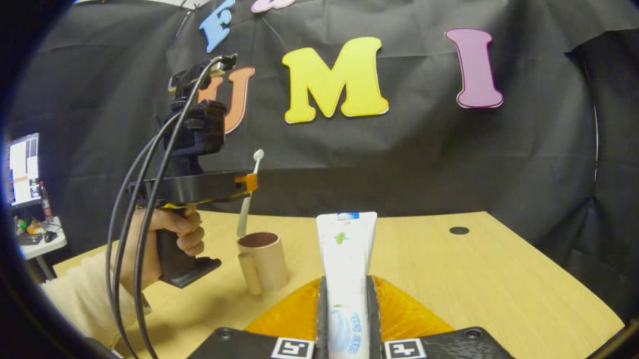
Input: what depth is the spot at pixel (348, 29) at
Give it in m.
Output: 0.68 meters
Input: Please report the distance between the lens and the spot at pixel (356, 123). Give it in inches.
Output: 28 inches
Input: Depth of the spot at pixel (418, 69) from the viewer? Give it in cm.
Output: 59 centimeters
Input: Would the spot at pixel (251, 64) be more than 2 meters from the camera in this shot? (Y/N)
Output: N
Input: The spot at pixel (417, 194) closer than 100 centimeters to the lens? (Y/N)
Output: Y
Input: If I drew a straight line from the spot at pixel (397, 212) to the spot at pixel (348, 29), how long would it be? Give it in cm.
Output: 75 centimeters
